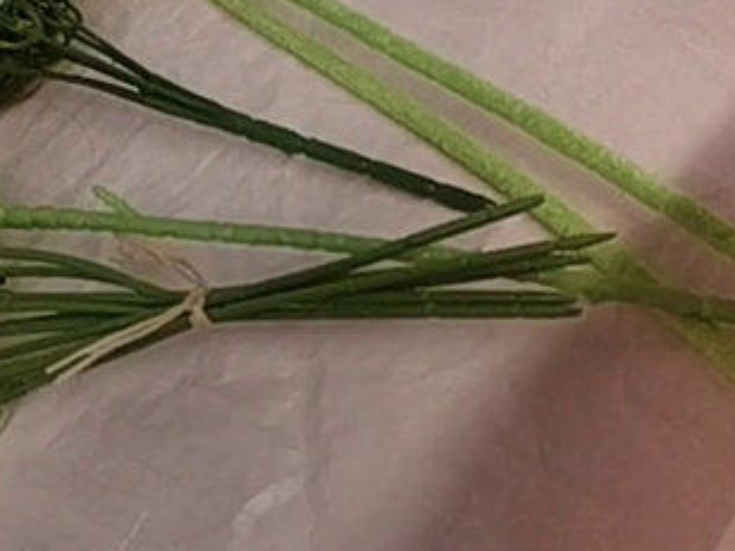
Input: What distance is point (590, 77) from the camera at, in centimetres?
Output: Estimated at 20.9 cm.
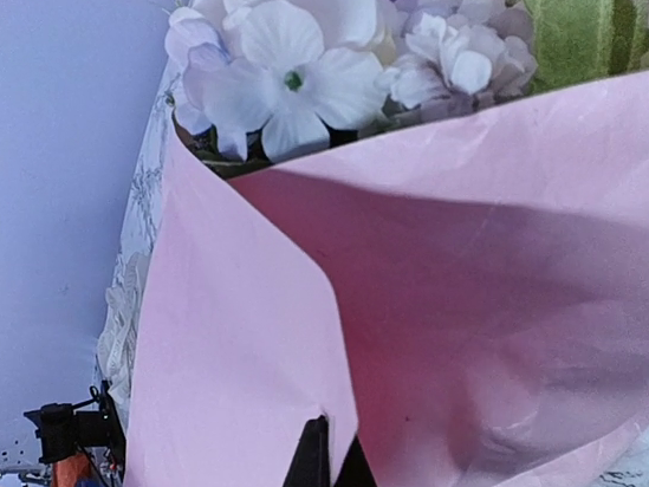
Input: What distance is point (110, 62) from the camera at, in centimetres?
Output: Estimated at 58.5 cm.
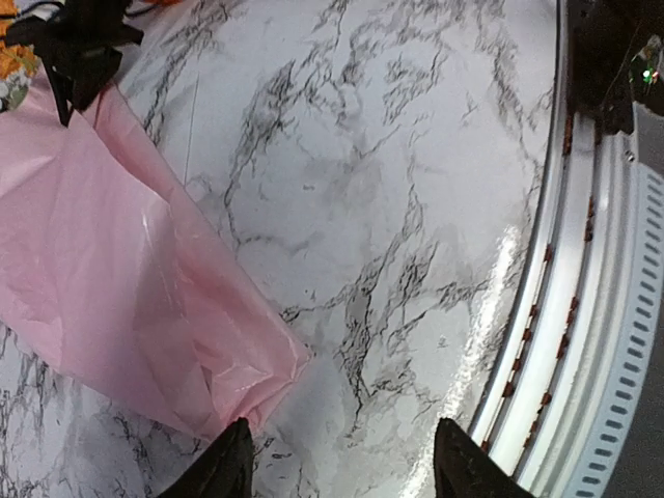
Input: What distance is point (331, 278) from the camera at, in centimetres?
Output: Estimated at 21.3 cm.
